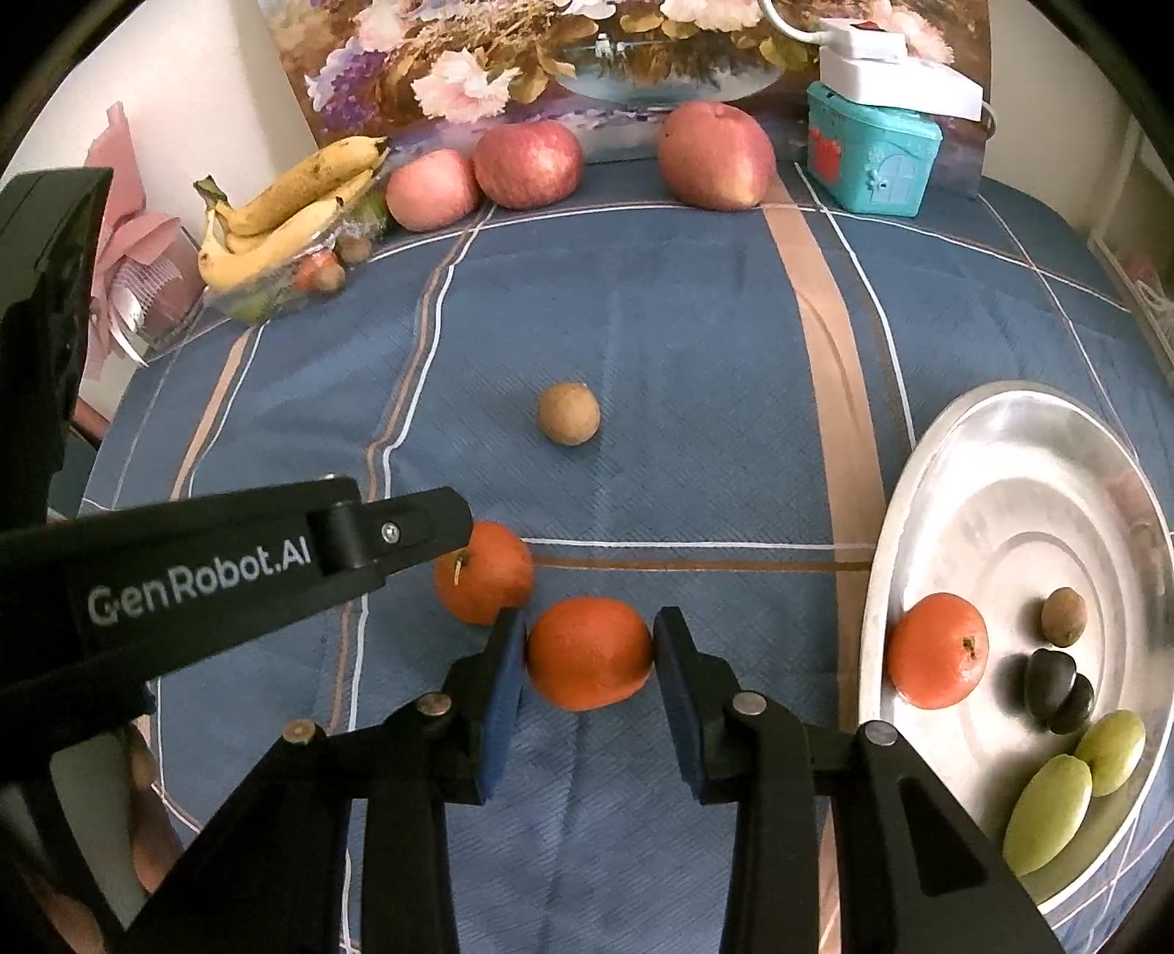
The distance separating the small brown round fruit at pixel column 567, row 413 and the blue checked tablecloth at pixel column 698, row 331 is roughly 81 mm.
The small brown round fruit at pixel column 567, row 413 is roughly 26 mm across.
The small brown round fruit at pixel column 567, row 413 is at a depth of 178 mm.
